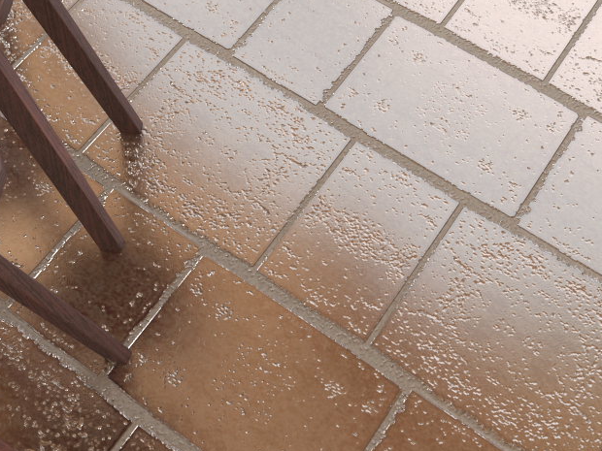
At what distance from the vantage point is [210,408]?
181 centimetres

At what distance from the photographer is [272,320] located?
1.89 meters

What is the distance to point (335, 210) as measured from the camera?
199cm

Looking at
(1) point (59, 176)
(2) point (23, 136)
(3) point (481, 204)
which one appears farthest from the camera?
(3) point (481, 204)

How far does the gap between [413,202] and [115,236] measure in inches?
26.9

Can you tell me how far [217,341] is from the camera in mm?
1869

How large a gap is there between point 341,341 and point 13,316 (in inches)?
28.2

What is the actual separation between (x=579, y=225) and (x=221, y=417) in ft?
3.00

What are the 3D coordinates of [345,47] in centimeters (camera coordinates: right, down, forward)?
(11, -46, 218)

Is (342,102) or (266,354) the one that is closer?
(266,354)

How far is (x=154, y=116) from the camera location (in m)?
2.09

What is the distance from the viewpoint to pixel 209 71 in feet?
7.05

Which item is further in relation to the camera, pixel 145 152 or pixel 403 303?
pixel 145 152

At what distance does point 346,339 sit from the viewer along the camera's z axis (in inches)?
73.7

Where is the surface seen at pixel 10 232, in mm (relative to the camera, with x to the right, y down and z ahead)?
(-664, 15, 1969)

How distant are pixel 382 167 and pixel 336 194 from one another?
131 mm

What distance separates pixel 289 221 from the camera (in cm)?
198

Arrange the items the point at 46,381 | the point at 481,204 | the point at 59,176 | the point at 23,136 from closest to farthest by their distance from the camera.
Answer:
1. the point at 23,136
2. the point at 59,176
3. the point at 46,381
4. the point at 481,204

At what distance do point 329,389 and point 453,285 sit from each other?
0.36 metres

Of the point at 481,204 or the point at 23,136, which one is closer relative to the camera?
the point at 23,136

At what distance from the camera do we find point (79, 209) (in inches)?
70.4

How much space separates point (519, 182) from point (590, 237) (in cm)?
20

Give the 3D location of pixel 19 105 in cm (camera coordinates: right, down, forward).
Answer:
(-48, -21, 147)
